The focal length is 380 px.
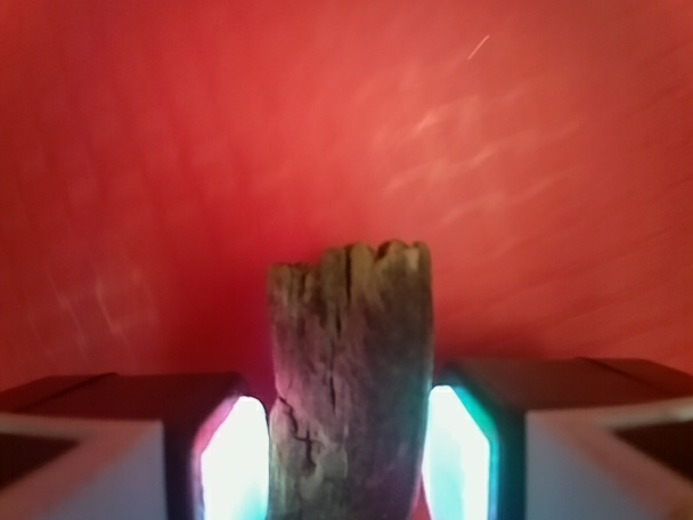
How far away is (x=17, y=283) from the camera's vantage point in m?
0.08

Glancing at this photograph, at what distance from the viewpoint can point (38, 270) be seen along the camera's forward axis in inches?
2.99

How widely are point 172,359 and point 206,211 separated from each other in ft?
0.11

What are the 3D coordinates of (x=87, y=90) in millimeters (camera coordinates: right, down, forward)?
(-53, -35, 71)

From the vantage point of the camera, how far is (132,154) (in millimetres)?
73

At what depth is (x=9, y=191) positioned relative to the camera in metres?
0.07

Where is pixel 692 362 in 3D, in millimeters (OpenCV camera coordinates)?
(85, 25, 86)

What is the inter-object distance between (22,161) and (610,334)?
0.445 ft

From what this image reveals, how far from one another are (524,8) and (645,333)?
3.00 inches

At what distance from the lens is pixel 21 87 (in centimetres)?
7.0

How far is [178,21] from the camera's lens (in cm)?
7.0

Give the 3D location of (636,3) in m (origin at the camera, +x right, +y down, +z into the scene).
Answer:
(0.062, -0.054, 0.073)

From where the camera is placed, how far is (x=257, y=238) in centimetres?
7.7

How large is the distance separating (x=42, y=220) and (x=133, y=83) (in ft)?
0.12

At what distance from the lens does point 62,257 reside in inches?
2.98

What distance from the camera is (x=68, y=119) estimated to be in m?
0.07

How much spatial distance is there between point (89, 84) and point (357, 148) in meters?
0.06
